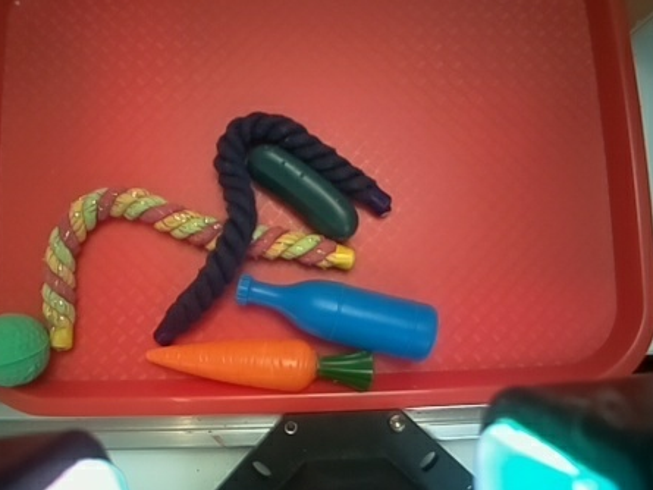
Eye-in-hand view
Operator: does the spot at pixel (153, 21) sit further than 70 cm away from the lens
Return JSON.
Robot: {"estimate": false}
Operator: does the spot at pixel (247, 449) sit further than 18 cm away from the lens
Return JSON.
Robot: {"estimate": true}
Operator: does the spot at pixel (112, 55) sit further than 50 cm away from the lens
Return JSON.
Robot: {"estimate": false}
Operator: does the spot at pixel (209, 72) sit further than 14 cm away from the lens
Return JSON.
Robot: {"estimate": true}
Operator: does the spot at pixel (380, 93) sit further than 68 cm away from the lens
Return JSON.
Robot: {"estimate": false}
